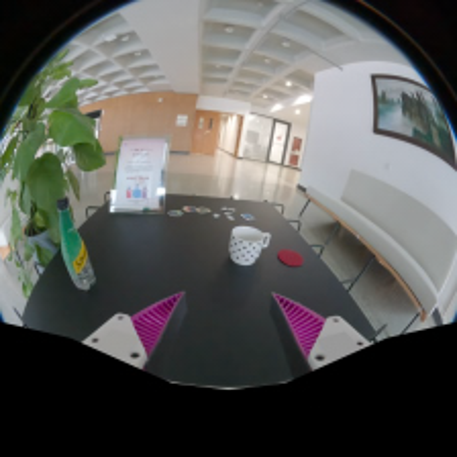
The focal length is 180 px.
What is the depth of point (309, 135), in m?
3.197
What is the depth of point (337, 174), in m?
2.444
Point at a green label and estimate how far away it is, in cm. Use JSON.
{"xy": [78, 256], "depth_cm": 25.2}
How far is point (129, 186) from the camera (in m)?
0.636
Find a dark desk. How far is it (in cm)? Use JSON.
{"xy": [194, 296], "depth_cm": 35.9}
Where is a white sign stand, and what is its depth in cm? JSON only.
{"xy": [139, 174], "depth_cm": 64.0}
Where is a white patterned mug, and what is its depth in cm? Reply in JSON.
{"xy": [247, 245], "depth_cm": 44.8}
